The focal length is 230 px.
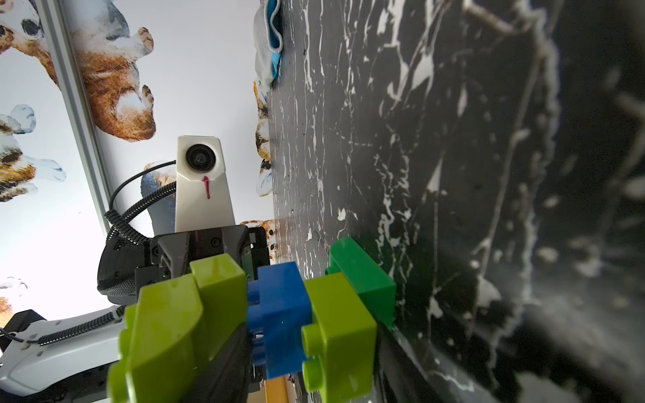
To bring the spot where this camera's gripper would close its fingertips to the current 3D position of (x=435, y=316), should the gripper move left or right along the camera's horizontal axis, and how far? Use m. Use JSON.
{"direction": "right", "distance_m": 0.038}

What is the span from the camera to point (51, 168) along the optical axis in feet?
1.76

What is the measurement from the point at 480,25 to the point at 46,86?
0.79 metres

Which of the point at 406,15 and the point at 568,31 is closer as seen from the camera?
the point at 568,31

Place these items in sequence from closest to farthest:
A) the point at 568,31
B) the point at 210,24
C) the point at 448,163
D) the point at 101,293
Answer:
the point at 568,31
the point at 448,163
the point at 101,293
the point at 210,24

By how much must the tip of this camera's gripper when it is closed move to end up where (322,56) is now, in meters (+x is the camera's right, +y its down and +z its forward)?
(0.005, -0.141, 0.054)

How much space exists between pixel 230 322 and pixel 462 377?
78 millimetres

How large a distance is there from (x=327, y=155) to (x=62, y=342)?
326mm

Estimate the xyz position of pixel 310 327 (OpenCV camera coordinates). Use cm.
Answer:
(-0.1, 3.8, 7.6)

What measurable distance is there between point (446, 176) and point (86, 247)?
83.6 cm

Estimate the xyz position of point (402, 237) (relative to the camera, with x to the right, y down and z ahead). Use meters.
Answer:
(0.033, 0.011, 0.084)

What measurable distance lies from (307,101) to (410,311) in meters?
0.16

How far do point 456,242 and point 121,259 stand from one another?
261 mm

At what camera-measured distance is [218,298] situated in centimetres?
8.5

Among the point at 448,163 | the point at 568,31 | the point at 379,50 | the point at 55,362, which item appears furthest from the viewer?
the point at 55,362

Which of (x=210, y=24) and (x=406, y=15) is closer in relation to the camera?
(x=406, y=15)

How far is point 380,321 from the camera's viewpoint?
88 mm

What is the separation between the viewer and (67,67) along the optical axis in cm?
48.7

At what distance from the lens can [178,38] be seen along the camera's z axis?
0.53 metres

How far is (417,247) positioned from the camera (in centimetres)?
7.7

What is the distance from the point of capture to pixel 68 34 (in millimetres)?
487

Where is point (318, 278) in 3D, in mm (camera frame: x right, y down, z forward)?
(2, 28, 93)

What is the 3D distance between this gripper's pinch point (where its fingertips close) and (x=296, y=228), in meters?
0.20

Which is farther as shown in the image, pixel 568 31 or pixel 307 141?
pixel 307 141

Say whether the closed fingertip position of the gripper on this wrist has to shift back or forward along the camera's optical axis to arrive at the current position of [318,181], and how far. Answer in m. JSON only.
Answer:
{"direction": "forward", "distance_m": 0.088}

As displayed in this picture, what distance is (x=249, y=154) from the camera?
62.8cm

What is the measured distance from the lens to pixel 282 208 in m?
0.41
